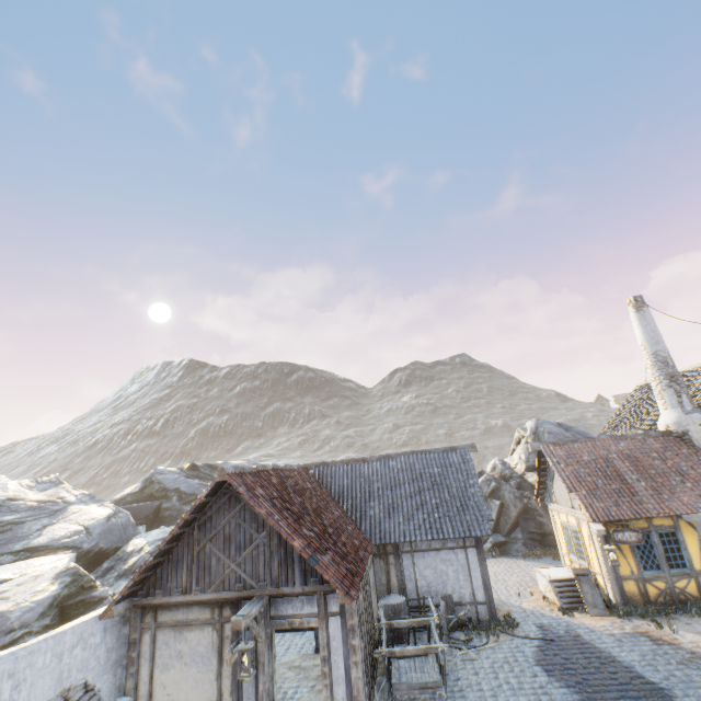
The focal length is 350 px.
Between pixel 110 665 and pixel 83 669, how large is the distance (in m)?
0.70

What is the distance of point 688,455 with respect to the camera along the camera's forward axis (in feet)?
47.1

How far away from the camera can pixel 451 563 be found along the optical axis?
42.7 ft

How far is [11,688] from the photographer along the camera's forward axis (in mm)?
6855

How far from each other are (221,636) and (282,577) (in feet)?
6.90

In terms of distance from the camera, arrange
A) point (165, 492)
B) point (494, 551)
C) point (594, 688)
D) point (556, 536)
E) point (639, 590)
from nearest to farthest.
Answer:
point (594, 688)
point (639, 590)
point (556, 536)
point (494, 551)
point (165, 492)

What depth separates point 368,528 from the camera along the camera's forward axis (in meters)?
13.2

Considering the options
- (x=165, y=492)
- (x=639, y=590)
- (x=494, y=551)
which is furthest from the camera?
(x=165, y=492)

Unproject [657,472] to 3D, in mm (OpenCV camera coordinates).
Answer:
(12292, 4886, 14023)

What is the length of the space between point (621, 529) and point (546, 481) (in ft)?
13.9

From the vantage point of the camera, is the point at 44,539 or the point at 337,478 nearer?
the point at 337,478

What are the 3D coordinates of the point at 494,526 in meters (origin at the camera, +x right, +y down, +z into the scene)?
(8.68, 10.60, 21.12)

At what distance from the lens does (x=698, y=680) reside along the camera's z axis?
27.7 feet

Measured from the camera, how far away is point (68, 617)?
36.3 ft

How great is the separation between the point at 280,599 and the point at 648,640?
35.8 feet

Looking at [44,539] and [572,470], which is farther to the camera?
[44,539]

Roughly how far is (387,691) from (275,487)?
591 centimetres

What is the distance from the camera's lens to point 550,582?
13.6m

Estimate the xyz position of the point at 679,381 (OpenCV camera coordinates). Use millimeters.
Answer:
(14614, 1386, 15562)

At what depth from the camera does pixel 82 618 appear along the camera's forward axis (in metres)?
8.45

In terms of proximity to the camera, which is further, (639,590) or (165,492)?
(165,492)

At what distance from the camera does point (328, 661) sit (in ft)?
26.8

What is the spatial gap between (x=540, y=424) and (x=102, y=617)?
24.2 meters
